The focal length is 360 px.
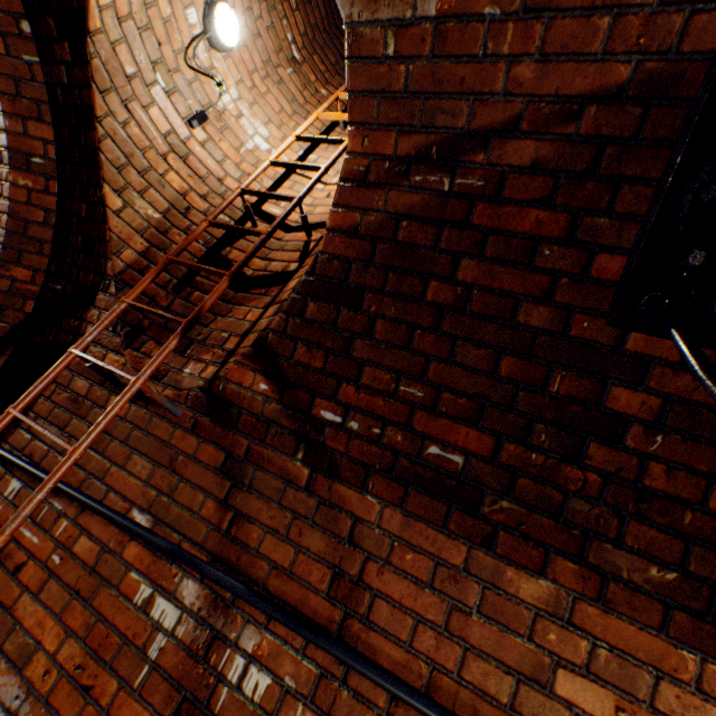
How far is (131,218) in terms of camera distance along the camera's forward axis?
2039 millimetres

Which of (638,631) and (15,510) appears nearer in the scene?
(638,631)

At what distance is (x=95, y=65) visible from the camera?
1.76 meters

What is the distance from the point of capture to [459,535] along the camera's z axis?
1209 millimetres

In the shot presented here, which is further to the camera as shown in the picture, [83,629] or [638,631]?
[83,629]

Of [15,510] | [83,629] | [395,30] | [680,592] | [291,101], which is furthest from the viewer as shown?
[291,101]

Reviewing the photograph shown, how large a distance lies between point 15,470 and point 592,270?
8.74ft

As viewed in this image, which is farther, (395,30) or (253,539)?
(253,539)

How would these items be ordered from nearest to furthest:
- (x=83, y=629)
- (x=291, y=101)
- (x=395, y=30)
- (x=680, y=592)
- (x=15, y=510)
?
1. (x=680, y=592)
2. (x=395, y=30)
3. (x=83, y=629)
4. (x=15, y=510)
5. (x=291, y=101)

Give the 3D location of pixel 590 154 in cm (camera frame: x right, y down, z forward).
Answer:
(66, -58, 103)

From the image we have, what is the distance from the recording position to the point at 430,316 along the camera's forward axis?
1.31 m

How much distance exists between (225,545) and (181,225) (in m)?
1.83

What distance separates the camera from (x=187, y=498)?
1527 millimetres

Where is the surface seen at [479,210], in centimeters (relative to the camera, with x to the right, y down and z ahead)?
(40, -49, 119)

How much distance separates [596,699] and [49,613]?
194 centimetres

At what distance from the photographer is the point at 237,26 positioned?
2293 mm

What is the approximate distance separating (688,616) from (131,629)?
1.83m

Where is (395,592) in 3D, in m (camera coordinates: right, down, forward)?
(0.13, 0.79, 1.21)

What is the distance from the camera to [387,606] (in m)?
1.20

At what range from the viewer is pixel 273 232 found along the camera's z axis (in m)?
1.87

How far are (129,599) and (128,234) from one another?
1.80m

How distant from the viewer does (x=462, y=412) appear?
126cm

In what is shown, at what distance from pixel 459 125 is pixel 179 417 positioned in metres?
1.63
